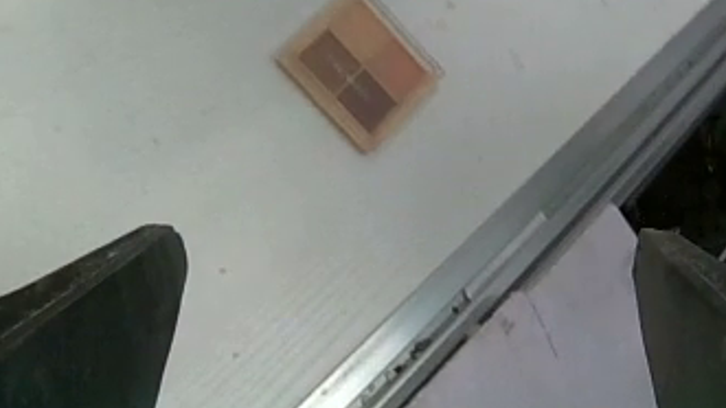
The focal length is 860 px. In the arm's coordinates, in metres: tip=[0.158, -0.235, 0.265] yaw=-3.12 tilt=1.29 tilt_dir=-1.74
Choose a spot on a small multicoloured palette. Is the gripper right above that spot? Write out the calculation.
Small multicoloured palette: at (352, 60)
Going straight down, the gripper lands at: (91, 369)
Error right in the picture ~ 0.106 m
Error up in the picture ~ 0.162 m
Picture right, in the arm's axes = (cos(yaw), sin(yaw)) = (cos(-3.12), sin(-3.12)) = (-1.000, -0.022)
Picture up, in the arm's axes = (-sin(yaw), cos(yaw)) = (0.022, -1.000)
Move = error right * picture right + error up * picture up = 0.106 * (-1.000, -0.022) + 0.162 * (0.022, -1.000) = (-0.102, -0.164) m
New position = tip + move = (0.158, -0.235) + (-0.102, -0.164) = (0.056, -0.399) m
Distance to move = sqrt((-0.102)**2 + (-0.164)**2) = 0.193 m
Lined up (within 0.02 m)? 0.193 >= 0.02, so no
